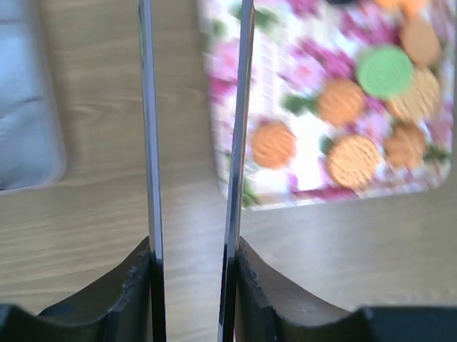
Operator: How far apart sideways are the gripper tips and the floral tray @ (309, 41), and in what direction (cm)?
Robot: 10.0 centimeters right
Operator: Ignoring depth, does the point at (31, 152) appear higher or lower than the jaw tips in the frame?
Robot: higher
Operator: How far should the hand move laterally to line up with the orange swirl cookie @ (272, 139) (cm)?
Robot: 6.7 centimeters right
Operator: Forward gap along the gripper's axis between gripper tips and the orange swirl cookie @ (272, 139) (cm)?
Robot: 15.8 centimeters
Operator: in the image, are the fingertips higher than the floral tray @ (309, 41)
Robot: no
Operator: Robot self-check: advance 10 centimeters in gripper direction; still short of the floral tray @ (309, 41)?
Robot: yes
